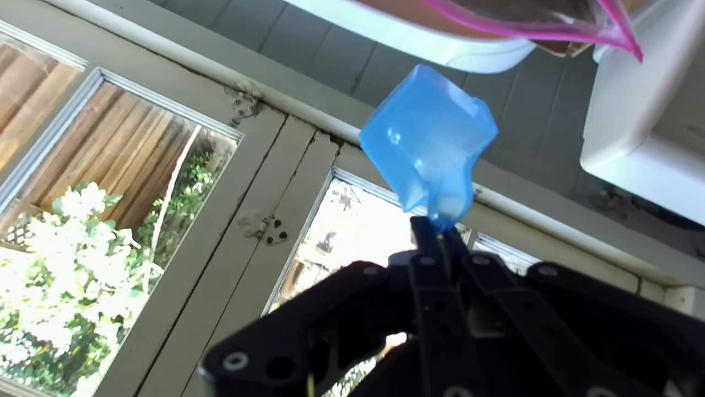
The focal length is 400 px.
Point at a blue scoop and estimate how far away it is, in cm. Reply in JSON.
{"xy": [429, 131], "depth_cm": 15.4}
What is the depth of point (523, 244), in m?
0.641
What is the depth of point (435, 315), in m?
0.094
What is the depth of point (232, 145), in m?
0.626
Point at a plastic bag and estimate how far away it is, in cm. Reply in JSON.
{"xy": [591, 21], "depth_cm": 26.1}
